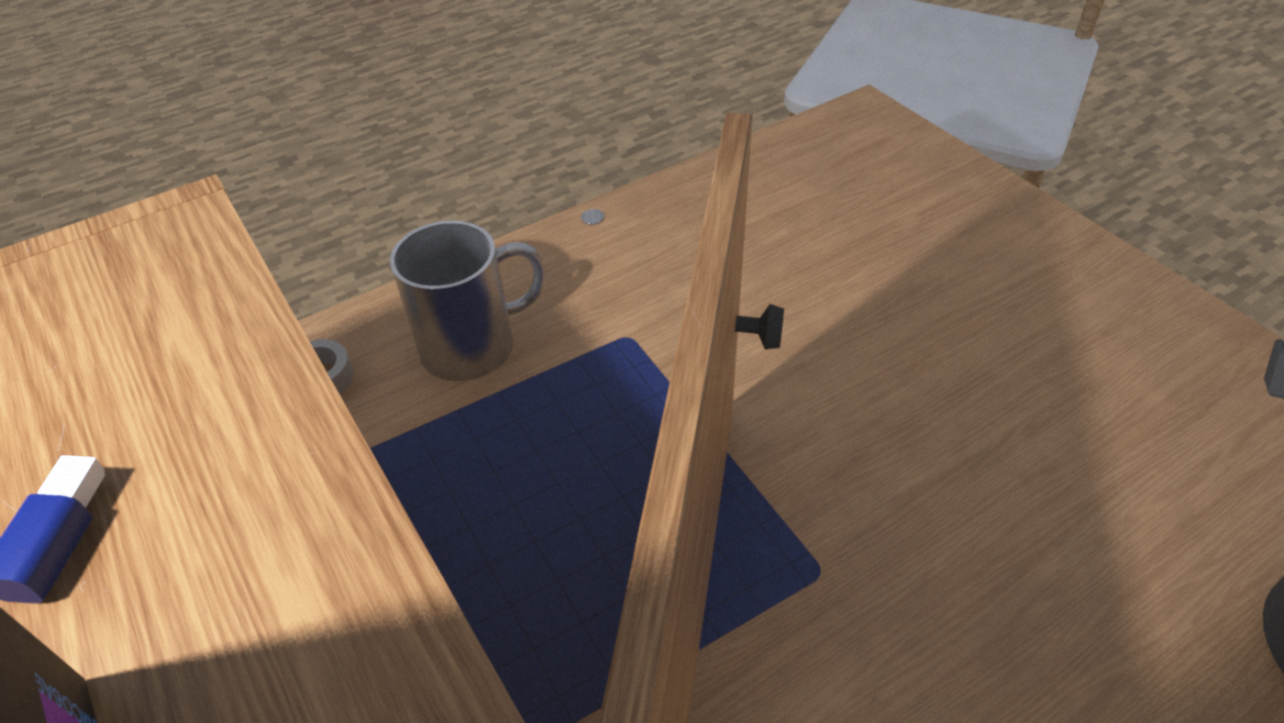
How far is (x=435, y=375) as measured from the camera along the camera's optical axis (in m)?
0.69

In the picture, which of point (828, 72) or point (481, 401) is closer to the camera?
point (481, 401)

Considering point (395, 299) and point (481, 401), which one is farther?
point (395, 299)

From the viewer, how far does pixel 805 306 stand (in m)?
0.73

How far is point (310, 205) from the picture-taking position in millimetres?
2046

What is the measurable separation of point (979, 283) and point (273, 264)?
5.217 ft

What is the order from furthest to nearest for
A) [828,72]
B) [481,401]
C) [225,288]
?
1. [828,72]
2. [481,401]
3. [225,288]

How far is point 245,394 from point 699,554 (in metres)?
0.21

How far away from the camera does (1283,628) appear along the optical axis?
0.51 metres

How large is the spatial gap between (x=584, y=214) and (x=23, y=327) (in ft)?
1.66

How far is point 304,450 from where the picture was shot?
0.32 metres

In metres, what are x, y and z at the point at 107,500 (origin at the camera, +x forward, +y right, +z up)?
(0.312, -0.187, -0.049)

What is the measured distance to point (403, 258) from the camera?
65.6 cm

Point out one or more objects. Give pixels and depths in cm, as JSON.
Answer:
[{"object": "plug", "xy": [47, 529], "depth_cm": 28.6}]

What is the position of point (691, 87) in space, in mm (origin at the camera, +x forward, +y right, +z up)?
(2343, 131, 720)

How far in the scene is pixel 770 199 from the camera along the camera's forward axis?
0.83 meters

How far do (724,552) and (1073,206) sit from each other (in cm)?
171.1

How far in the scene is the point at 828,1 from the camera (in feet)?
8.69
